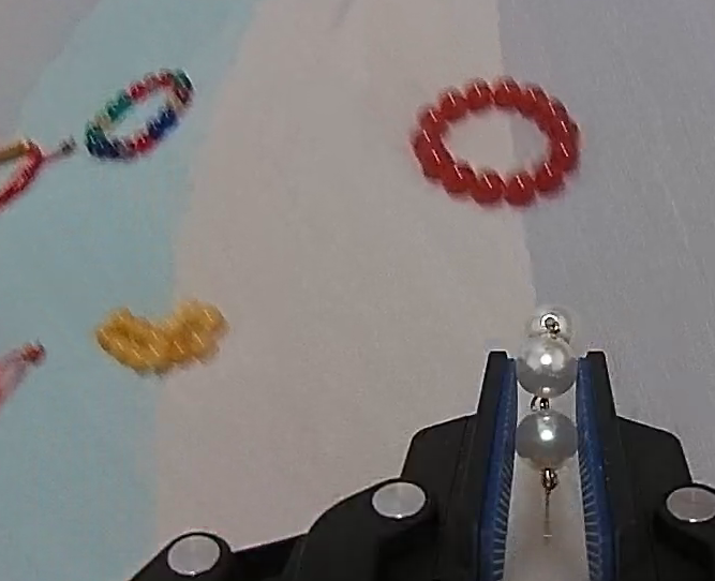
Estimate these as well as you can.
Q: Estimate how far from the lens point <164, 542> is. In centimetres, please. Reply in plain English.
A: 22.4 centimetres or so.
Q: Tell me if point <160, 235> is beyond 20 centimetres from the camera. (Y/N)
A: Y
Q: Ranking point <427, 39> and point <62, 529> by distance from the camera, which comes out farther? Reply in plain English.
A: The farther one is point <427, 39>.
Q: Along the viewing direction, how far away is point <436, 313>? In centimetres, please. Reply in plain English.
A: Close to 25.2 centimetres.
